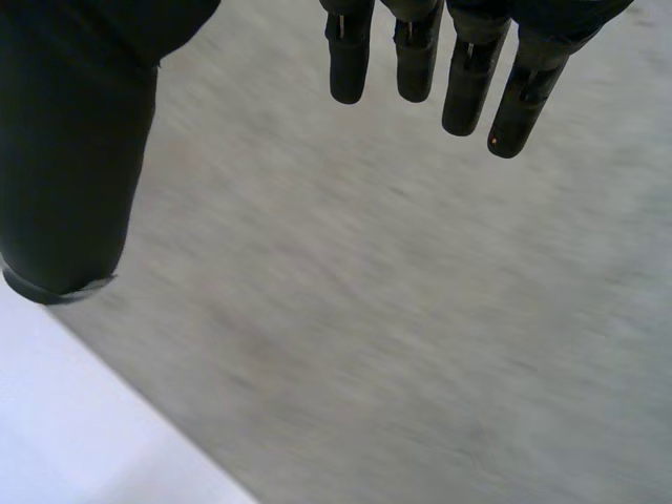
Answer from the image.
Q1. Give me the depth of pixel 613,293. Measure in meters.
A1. 0.558 meters

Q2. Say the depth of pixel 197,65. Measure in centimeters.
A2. 56.2 centimeters

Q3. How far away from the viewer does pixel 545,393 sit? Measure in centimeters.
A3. 56.1 centimeters

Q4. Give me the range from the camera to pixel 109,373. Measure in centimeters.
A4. 55.7 centimeters

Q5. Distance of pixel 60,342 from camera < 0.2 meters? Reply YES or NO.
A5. NO

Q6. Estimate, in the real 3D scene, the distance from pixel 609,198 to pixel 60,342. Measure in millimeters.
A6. 754 millimeters

